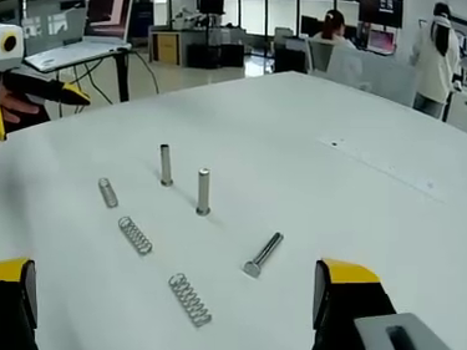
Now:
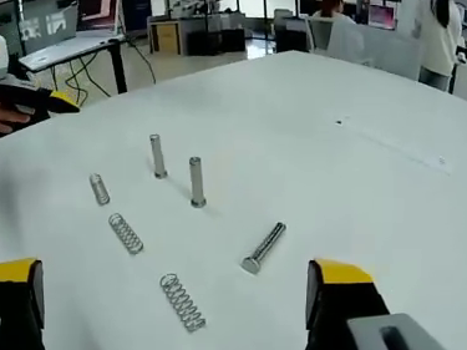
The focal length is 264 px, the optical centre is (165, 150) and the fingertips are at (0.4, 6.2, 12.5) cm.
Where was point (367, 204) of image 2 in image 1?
[358, 221]
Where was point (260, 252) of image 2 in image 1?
[261, 258]
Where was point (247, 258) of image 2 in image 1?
[248, 262]
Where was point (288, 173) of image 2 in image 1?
[285, 189]
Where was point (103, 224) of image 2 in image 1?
[113, 226]
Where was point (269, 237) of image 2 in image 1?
[268, 245]
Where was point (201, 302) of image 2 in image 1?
[206, 300]
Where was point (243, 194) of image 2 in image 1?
[244, 206]
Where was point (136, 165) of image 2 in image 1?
[143, 171]
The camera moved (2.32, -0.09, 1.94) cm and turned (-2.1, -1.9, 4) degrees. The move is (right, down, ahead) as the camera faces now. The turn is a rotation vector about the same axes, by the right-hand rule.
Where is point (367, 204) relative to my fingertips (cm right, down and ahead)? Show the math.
In image 1: (358, 221)
Lens distortion: too large to triangulate
Depth ~ 23.2 cm
Right of the camera ~ 23.1 cm
Down from the camera ~ 6.3 cm
From the fingertips = (right, down, depth) - fingertips = (23.1, 6.3, 23.2) - (0.4, 6.2, 12.5) = (22.7, 0.1, 10.7) cm
Between the fingers? no
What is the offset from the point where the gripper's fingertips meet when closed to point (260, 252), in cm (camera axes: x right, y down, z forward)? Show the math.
In image 1: (261, 258)
Lens distortion: too large to triangulate
Depth ~ 20.5 cm
Right of the camera ~ 8.2 cm
Down from the camera ~ 8.8 cm
From the fingertips = (right, down, depth) - fingertips = (8.2, 8.8, 20.5) - (0.4, 6.2, 12.5) = (7.8, 2.6, 8.0) cm
Between the fingers? no
